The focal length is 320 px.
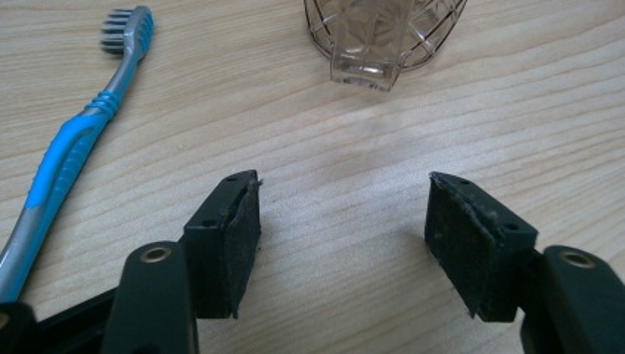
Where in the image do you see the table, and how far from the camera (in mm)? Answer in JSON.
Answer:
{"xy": [354, 155], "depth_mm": 123}

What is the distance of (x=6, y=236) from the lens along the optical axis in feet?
0.338

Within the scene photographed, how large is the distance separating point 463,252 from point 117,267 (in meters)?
0.100

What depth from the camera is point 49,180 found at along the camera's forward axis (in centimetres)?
10.1

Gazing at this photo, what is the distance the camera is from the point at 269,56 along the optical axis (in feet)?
0.488

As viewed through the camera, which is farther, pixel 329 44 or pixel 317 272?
pixel 329 44

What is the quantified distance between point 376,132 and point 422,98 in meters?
0.029

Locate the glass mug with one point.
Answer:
(383, 37)

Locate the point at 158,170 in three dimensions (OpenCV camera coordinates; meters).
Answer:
(-0.057, -0.003, 0.117)

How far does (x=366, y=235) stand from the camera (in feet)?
0.352

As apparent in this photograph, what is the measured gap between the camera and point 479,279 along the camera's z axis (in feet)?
0.226

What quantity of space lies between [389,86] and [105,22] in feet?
0.422

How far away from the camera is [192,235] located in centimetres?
6.4

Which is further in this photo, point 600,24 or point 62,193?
point 600,24

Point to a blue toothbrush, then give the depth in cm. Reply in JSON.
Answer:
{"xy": [71, 140], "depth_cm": 10.9}

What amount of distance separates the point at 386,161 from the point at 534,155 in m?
0.060

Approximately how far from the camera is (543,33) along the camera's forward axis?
164mm

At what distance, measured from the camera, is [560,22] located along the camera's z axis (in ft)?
0.553

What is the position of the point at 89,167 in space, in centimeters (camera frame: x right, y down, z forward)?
(-8.2, -0.4, 11.7)

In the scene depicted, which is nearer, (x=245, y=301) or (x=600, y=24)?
(x=245, y=301)
